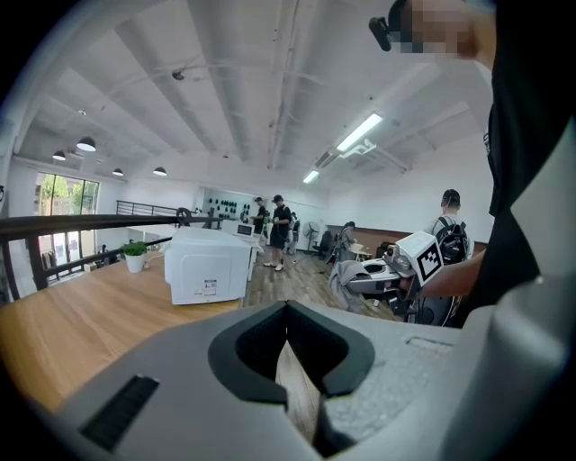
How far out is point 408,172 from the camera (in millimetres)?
2316

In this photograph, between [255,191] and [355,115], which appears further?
[255,191]

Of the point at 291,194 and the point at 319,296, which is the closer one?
the point at 319,296

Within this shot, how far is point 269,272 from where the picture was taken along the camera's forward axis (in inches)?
117.24

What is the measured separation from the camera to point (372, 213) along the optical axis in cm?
335.9

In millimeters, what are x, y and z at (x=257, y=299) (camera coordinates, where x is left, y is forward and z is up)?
(427, 1851, -970)

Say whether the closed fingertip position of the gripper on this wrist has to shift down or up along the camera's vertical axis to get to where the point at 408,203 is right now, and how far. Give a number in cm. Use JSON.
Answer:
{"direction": "up", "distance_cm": 68.8}

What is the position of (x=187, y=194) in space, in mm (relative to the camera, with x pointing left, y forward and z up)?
(4103, 4808, 1566)

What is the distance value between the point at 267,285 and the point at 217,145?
17.240 ft

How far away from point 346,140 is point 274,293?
2.987 m

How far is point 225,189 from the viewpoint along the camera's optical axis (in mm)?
5066

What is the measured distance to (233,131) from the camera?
318.0cm

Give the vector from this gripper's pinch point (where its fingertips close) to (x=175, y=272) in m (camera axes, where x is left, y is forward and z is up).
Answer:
(0.397, 0.277, -0.084)

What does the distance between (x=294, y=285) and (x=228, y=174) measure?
16.090ft

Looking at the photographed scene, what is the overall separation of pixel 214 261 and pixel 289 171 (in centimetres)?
562.7

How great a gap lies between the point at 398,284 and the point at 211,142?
603.7 centimetres

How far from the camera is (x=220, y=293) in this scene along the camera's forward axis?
495 mm

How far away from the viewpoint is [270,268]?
10.588 ft

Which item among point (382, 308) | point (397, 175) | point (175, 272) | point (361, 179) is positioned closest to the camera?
point (175, 272)

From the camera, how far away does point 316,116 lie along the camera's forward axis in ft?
7.767

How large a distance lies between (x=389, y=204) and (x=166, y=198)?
7.789m

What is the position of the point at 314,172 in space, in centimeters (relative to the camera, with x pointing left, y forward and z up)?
(-83.3, 392.8, 184.7)

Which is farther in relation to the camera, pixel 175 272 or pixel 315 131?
pixel 315 131

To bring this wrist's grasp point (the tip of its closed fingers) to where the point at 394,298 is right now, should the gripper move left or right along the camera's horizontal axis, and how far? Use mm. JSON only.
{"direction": "right", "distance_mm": 208}

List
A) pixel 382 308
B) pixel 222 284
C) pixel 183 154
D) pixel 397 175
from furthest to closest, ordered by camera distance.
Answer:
1. pixel 183 154
2. pixel 397 175
3. pixel 382 308
4. pixel 222 284

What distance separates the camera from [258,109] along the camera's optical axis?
2.430 m

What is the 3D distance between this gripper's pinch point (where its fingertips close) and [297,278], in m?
2.984
